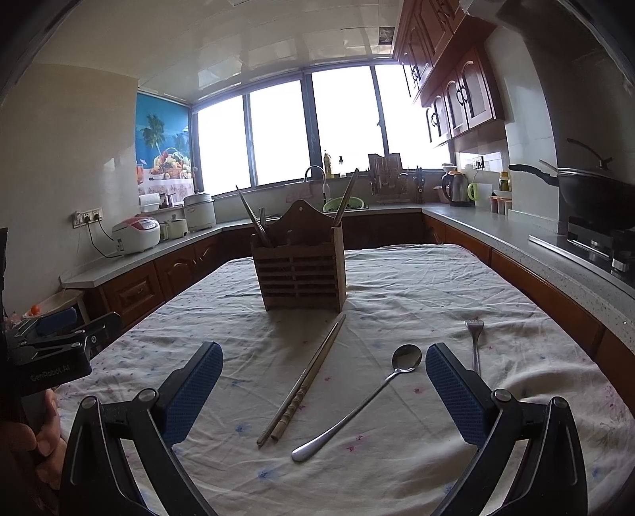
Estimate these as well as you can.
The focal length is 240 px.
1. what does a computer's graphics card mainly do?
it mainly renders the images that get shown on the screen.
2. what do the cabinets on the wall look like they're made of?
they look like they're made of wood.
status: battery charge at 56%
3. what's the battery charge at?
56%
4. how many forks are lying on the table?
there is one fork on the table.
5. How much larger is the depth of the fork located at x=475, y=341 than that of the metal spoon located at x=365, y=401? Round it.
Around 5cm, I think.
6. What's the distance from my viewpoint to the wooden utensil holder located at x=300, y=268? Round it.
I'd say 40cm.
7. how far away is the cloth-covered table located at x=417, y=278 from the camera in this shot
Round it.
About 49cm.
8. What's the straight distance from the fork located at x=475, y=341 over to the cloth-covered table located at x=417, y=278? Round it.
Best guess: 25cm.
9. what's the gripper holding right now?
it isn't holding anything, the jaws are open and empty.
